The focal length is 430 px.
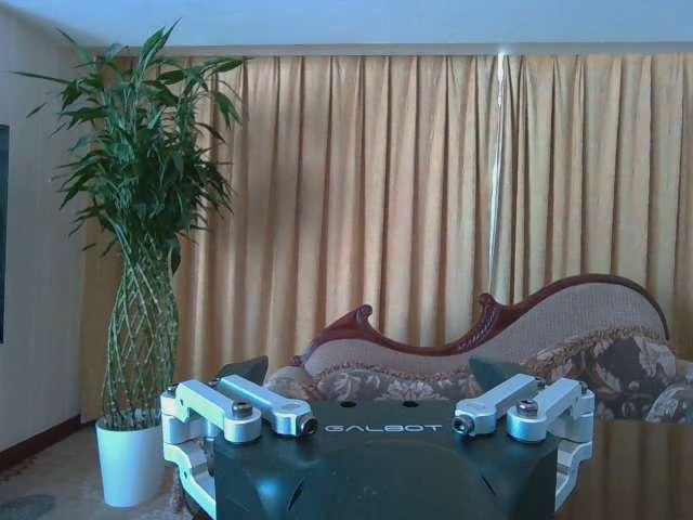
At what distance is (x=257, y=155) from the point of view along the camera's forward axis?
262.6 cm

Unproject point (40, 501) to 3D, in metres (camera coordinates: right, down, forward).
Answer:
(-1.372, 1.050, 1.888)

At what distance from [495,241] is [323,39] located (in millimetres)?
1487

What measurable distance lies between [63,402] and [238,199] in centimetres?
162.1

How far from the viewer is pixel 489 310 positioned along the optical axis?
199.9 centimetres

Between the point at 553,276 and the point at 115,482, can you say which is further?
the point at 553,276

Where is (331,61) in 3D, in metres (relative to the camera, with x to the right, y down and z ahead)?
(-0.100, -1.250, 2.595)

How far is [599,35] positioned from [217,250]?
95.18 inches

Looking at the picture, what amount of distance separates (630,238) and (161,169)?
255.5 cm

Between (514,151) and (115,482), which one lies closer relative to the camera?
(115,482)

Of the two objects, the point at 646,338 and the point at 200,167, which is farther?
the point at 200,167

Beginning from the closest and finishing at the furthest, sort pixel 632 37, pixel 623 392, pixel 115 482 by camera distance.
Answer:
pixel 623 392 → pixel 115 482 → pixel 632 37

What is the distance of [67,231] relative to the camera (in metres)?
2.536

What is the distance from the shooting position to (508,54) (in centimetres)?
250.6

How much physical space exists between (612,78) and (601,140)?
1.210 ft

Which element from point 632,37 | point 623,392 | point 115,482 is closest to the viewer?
point 623,392

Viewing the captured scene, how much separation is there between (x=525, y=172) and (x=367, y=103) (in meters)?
1.032

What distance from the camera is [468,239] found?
2492 millimetres

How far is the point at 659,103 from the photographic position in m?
2.464

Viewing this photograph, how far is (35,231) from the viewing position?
230.7 cm

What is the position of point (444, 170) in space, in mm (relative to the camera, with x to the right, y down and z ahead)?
(572, -566, 2534)

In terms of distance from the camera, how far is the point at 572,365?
1679mm

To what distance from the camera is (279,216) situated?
2619 mm
